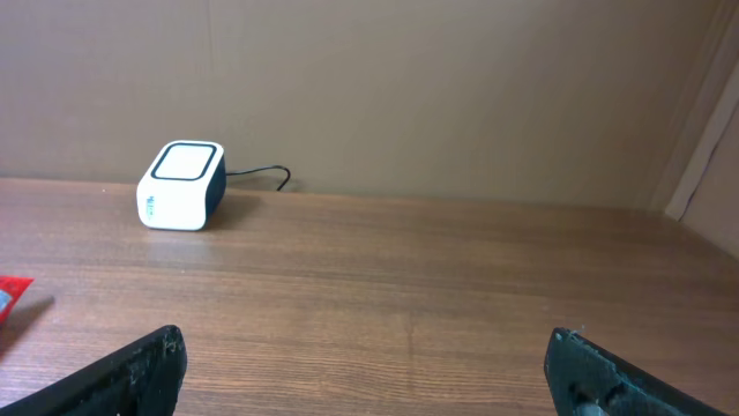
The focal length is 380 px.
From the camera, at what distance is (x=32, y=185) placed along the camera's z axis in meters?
0.592

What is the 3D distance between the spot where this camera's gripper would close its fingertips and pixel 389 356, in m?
0.252

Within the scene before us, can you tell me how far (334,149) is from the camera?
60.5cm

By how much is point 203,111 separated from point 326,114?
0.190 metres

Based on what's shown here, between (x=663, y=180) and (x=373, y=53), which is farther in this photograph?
(x=663, y=180)

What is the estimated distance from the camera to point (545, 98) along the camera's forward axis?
57.2cm

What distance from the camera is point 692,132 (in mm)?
592

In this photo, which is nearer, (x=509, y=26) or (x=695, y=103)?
(x=509, y=26)

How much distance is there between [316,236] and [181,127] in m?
0.292

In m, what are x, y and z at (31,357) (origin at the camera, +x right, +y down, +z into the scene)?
(-0.272, 0.123, 0.303)

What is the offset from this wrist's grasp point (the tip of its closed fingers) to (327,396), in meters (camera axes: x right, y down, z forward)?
(-0.029, 0.111, 0.192)

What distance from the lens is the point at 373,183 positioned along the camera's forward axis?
0.630 m

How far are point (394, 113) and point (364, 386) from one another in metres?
0.406

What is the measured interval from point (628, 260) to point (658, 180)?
22.8 cm

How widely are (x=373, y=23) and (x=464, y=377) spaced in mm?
462

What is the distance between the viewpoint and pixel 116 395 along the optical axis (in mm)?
70

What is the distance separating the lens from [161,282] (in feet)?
1.305

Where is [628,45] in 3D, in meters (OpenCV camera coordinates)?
(0.383, -0.235, 0.540)

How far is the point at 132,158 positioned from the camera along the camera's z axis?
0.611 meters

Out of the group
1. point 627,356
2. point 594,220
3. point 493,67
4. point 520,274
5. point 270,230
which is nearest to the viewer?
point 627,356

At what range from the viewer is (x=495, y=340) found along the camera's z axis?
35.2 centimetres

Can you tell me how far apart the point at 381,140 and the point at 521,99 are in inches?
8.77

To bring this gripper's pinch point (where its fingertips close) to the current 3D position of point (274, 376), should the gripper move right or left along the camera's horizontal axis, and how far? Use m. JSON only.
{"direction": "left", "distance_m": 0.074}

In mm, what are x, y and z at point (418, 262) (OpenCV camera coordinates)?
(65, 69, 461)

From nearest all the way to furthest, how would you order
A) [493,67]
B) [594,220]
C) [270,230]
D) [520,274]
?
1. [520,274]
2. [270,230]
3. [493,67]
4. [594,220]

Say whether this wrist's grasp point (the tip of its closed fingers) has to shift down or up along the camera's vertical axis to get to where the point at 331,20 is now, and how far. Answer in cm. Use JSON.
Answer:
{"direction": "up", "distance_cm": 29.8}
